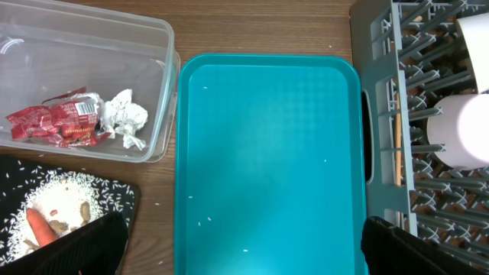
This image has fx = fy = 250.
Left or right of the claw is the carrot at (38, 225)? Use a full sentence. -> With the gripper as reference, the carrot at (38, 225) sits to the left.
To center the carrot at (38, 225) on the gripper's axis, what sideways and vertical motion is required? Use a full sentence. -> The alignment correction needed for the carrot at (38, 225) in the end effector's frame is 11.9 inches to the left and 7.9 inches down.
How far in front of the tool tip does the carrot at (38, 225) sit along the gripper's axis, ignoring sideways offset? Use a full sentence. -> The remaining forward travel before the fingers are even with the carrot at (38, 225) is 7.7 inches.
